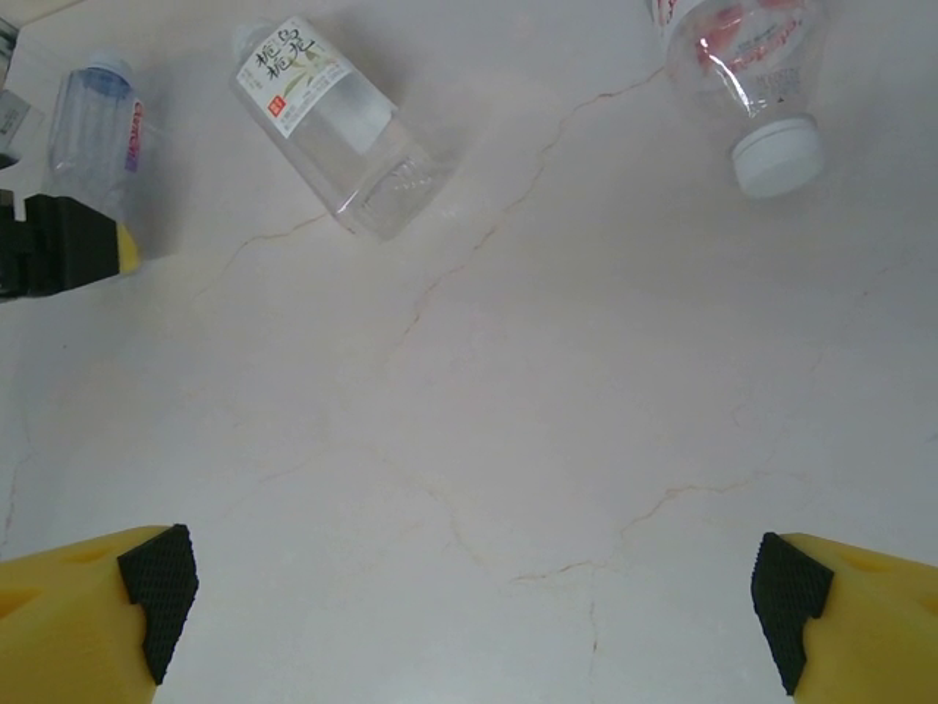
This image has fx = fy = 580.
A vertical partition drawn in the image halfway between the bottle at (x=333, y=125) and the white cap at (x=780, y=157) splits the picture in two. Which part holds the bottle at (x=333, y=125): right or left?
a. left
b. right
a. left
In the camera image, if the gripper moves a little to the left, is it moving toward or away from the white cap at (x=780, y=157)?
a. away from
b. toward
a. away from
